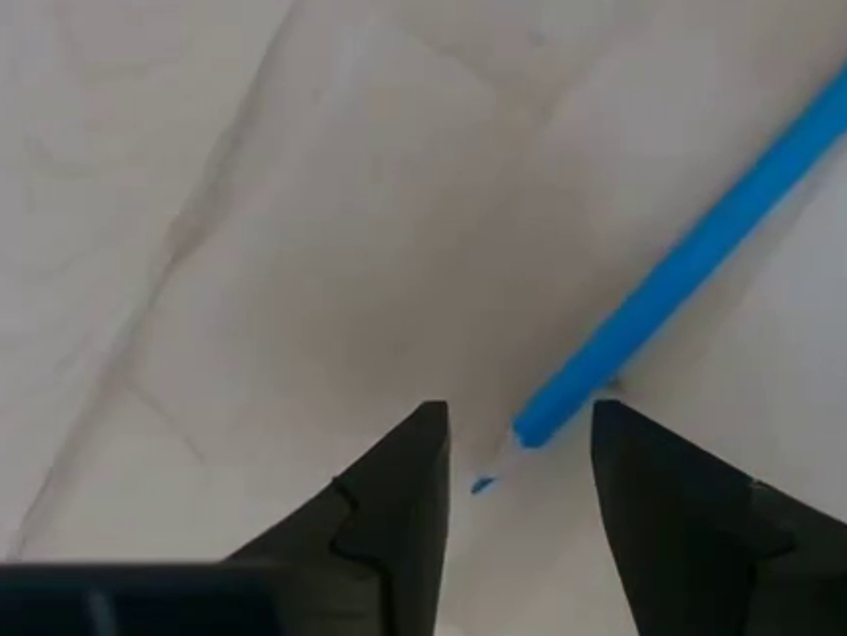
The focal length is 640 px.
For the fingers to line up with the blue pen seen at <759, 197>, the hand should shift 4.0 centimeters to the right.
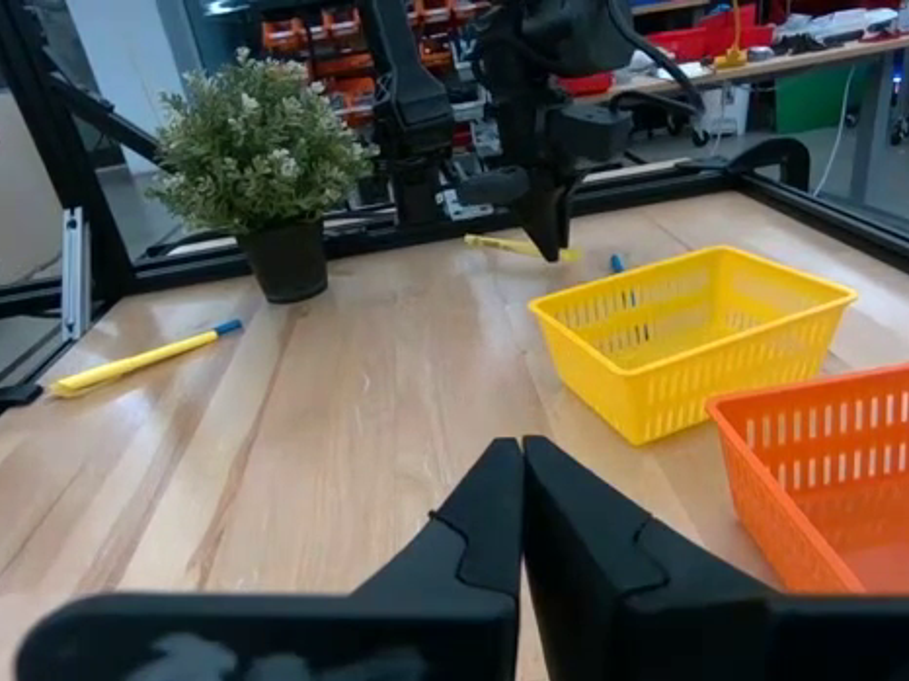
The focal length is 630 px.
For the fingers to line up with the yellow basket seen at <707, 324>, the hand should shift 16.3 centimeters to the right.
